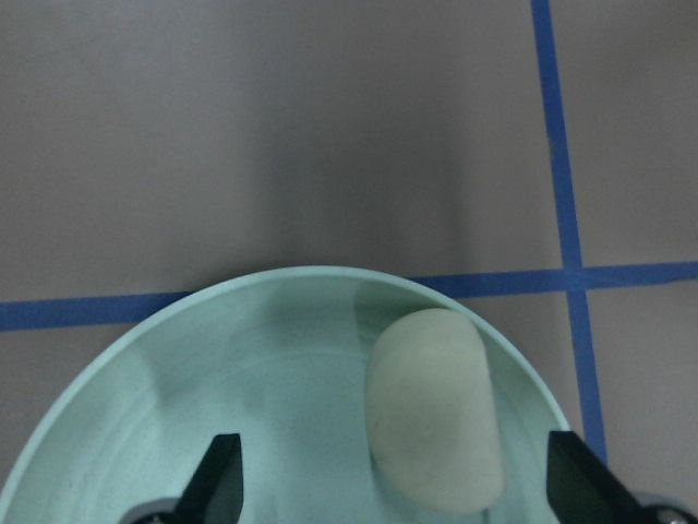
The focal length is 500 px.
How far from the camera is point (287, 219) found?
0.648 feet

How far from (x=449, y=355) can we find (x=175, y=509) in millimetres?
89

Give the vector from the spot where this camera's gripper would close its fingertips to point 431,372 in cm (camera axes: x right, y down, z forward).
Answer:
(1.3, -2.3, -0.2)

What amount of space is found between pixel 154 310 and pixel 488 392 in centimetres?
12.0

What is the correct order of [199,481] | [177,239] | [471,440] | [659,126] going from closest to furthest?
[199,481]
[471,440]
[177,239]
[659,126]

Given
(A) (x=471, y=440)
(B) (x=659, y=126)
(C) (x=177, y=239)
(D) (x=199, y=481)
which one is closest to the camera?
(D) (x=199, y=481)

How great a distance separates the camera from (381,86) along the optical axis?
21.3cm

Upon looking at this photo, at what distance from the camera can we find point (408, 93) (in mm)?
216

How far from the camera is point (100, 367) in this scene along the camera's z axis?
0.504 feet

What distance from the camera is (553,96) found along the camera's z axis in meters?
0.23

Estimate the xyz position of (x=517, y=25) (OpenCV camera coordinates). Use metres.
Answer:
(0.076, -0.109, 0.232)

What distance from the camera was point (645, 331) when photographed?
228 millimetres

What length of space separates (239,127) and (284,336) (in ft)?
0.27

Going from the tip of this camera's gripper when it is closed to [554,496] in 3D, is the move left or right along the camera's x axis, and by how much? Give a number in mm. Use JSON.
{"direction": "right", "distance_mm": 45}

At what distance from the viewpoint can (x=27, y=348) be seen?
172 millimetres

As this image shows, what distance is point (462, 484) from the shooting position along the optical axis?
0.16m

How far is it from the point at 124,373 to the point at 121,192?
0.219 ft

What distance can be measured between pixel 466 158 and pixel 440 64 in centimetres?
4.3

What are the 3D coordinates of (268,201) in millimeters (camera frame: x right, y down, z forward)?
(-33, -23, 197)

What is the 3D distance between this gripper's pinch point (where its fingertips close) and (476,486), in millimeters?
30

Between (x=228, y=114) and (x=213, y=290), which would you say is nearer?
(x=213, y=290)

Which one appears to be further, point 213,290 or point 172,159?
point 172,159

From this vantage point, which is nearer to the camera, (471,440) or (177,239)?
(471,440)

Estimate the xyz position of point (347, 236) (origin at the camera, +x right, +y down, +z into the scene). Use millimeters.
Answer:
(-3, -10, 202)

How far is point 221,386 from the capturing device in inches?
7.13

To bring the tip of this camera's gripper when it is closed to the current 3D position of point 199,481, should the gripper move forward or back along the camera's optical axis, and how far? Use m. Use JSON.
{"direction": "back", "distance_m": 0.042}
